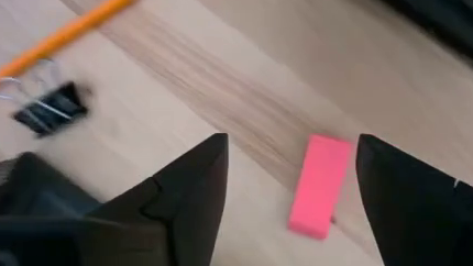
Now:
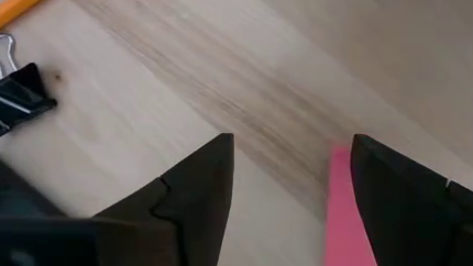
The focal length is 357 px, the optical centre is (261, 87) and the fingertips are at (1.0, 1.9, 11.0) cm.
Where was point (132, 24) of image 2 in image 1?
[149, 52]
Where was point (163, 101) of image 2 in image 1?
[173, 107]
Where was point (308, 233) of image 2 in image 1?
[280, 199]
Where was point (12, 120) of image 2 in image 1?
[53, 124]
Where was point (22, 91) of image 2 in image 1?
[64, 101]
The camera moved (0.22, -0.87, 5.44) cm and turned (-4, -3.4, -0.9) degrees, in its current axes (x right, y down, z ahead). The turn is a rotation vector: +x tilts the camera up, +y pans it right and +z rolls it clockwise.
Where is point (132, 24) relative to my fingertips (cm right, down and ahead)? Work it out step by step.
Match in image 1: (149, 52)
Lens distortion: small
Without the rotation = (149, 52) rotated by (4, 3.4, 0.9) degrees = (172, 26)
Parallax in x = 172 − 132 = 40 px
Pixels from centre = 172 − 261 = -89 px
Depth = (focal length × move right − pixels from centre × move ahead) / parallax = (357 × 0.22 − (-89) × 5.44) / 40 = (78.54 − (-484.16)) / 40 = 562.7 / 40 = 14.1 cm
Right of the camera = (x − centre x) × depth / focal length = (132 − 261) × 14.1 / 357 = -5.1 cm
Down from the camera = (y − centre y) × depth / focal length = (24 − 87) × 14.1 / 357 = -2.5 cm
From the fingertips = (right, down, depth) − fingertips = (-5.1, -2.5, 14.1) − (1.0, 1.9, 11.0) = (-6.1, -4.4, 3.1) cm
Between the fingers? no
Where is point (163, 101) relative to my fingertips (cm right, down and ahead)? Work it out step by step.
Match in image 1: (173, 107)
Lens distortion: small
Without the rotation = (173, 107) rotated by (4, 3.4, 0.9) degrees = (195, 81)
Parallax in x = 195 − 163 = 32 px
Pixels from centre = 195 − 261 = -66 px
Depth = (focal length × move right − pixels from centre × move ahead) / parallax = (357 × 0.22 − (-66) × 5.44) / 32 = (78.54 − (-359.04)) / 32 = 437.58 / 32 = 13.7 cm
Right of the camera = (x − centre x) × depth / focal length = (163 − 261) × 13.7 / 357 = -3.8 cm
Down from the camera = (y − centre y) × depth / focal length = (101 − 87) × 13.7 / 357 = 0.5 cm
From the fingertips = (right, down, depth) − fingertips = (-3.8, 0.5, 13.7) − (1.0, 1.9, 11.0) = (-4.8, -1.4, 2.7) cm
Between the fingers? no
